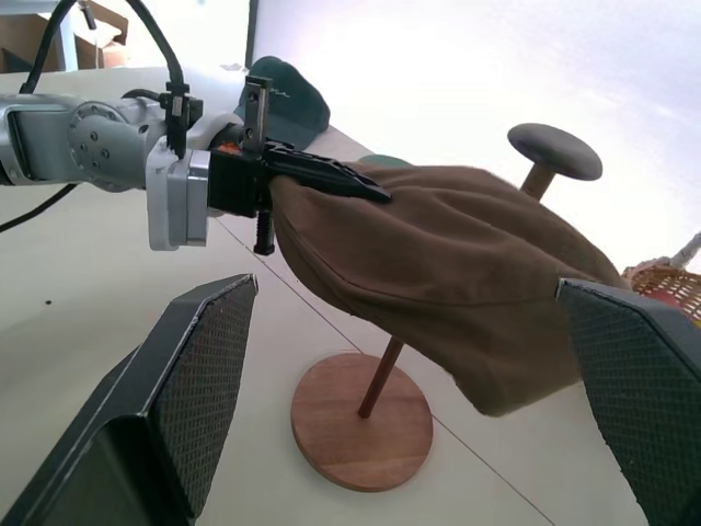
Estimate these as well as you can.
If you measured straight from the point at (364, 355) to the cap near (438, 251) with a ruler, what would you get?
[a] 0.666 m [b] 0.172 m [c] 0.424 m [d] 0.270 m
d

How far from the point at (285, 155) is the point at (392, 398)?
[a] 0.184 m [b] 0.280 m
b

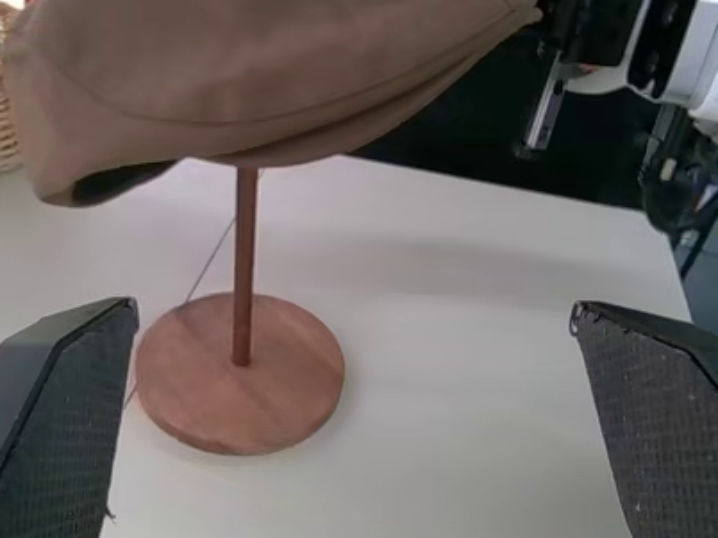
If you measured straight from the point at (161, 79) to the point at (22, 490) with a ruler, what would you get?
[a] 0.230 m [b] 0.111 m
a

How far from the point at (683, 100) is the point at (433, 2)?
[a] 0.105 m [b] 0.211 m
a

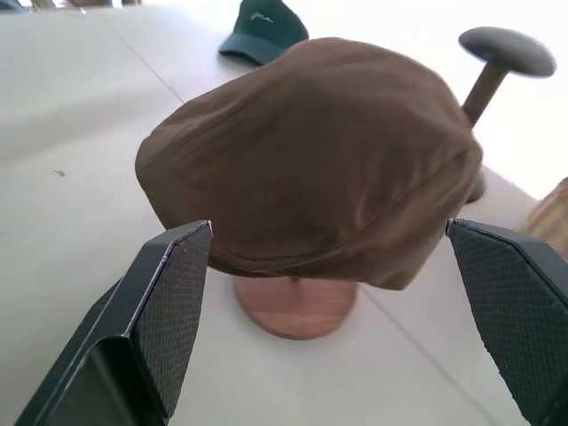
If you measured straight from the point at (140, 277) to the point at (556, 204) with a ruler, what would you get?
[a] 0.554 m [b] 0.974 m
a

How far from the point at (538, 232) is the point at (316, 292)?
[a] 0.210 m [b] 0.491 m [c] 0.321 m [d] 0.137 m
c

